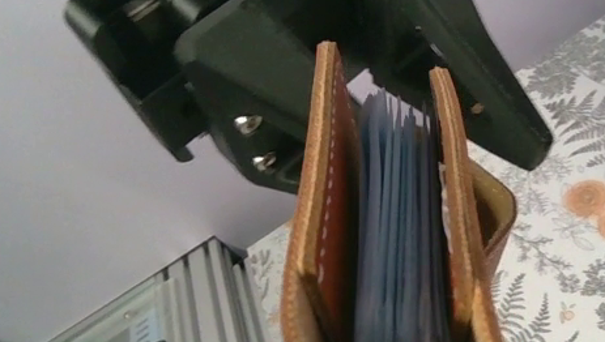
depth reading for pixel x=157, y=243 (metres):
0.706
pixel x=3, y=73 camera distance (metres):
0.555
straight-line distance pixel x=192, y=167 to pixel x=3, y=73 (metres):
0.192
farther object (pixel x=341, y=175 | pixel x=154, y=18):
pixel x=154, y=18
